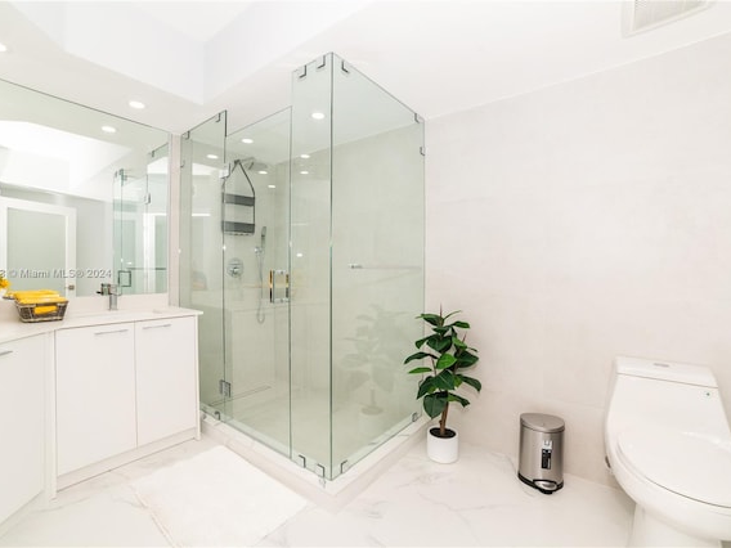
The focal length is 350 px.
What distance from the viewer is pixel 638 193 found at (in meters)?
1.86

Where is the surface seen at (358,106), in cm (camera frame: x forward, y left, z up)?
(203, 4, 97)

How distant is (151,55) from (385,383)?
246 cm

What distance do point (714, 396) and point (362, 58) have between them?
230cm

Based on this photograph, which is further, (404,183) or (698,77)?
(404,183)

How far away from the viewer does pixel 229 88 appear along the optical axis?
6.99ft

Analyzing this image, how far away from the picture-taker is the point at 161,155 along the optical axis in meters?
2.73

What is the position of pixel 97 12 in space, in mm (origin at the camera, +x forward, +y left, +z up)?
(1812, 1412, 1376)

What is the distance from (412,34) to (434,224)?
122cm

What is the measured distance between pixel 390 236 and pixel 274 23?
1.34m

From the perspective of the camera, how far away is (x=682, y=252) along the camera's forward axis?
1.76m

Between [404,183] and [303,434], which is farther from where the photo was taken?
[404,183]

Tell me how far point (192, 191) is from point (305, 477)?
2246 millimetres

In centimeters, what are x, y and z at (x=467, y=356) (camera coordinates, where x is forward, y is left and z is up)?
(220, -63, -52)

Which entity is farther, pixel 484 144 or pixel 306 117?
pixel 484 144

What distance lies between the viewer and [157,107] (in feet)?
7.69

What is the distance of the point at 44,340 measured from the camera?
168 centimetres

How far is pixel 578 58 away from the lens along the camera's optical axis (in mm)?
1863

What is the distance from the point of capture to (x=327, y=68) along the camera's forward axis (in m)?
1.79

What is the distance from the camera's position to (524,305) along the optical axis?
2.21m

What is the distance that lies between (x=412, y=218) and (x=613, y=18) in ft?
4.63
